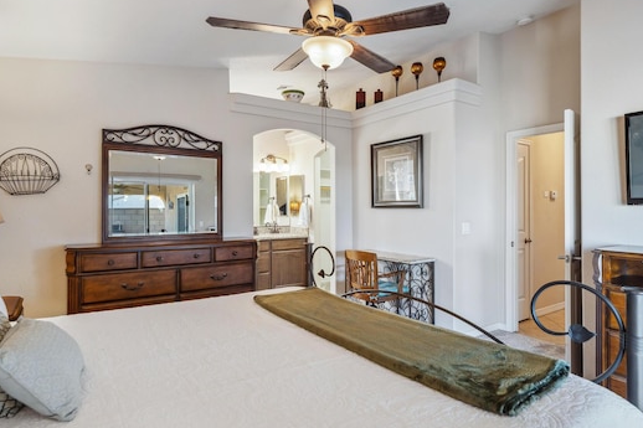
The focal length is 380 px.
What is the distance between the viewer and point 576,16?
11.1 ft

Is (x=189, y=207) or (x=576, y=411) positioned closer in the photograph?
(x=576, y=411)

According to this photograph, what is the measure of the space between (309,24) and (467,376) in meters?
1.93

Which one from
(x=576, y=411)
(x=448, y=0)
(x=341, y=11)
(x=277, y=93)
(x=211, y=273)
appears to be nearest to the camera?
(x=576, y=411)

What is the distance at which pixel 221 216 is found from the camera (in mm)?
4108

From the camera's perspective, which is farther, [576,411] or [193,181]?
[193,181]

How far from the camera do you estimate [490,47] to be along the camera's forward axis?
3950mm

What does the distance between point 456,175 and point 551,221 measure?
1858 mm

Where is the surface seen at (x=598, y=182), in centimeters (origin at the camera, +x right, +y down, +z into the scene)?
(195, -22, 269)

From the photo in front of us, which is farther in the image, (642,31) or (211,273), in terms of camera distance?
(211,273)

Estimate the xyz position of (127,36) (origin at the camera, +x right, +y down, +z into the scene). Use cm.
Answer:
(-163, -149, 313)

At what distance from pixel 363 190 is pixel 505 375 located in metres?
3.84

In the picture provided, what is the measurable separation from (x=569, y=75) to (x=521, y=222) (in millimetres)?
1632

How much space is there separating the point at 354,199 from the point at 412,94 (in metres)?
1.58

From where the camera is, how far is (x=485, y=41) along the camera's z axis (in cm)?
390

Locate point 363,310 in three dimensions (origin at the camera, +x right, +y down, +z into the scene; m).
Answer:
(0.21, 0.50, 1.97)

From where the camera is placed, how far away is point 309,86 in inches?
205

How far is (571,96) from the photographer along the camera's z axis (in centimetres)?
344

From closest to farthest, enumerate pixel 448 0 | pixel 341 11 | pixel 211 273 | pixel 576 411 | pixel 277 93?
pixel 576 411
pixel 341 11
pixel 448 0
pixel 211 273
pixel 277 93

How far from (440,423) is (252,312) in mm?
1262

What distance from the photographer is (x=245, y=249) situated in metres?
3.87

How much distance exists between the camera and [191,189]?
13.0ft

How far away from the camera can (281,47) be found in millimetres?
3677
